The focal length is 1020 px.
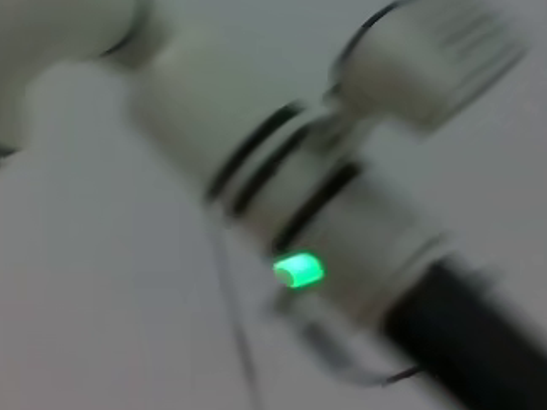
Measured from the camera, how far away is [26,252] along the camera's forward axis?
85.1 centimetres

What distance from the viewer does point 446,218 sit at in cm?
92.2

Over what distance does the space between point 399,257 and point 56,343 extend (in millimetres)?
448

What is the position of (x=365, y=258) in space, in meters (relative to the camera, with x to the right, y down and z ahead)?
(0.043, 0.025, 0.488)

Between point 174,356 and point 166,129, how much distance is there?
0.411m

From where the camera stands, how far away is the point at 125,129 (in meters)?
0.867

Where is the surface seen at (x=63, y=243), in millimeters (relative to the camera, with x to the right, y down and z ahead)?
(-177, 33, 857)

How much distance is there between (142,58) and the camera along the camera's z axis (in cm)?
49.9

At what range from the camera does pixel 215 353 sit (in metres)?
0.880

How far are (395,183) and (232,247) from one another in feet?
0.517

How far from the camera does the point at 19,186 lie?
2.789ft

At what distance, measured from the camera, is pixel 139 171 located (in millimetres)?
869

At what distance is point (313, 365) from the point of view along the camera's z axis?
896mm

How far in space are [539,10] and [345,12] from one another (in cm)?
18.3

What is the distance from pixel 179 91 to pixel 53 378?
0.434m

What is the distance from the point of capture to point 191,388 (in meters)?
0.875

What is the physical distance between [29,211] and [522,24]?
47.2 cm

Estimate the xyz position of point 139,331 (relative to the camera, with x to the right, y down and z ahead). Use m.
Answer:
(-0.113, 0.107, 0.868)
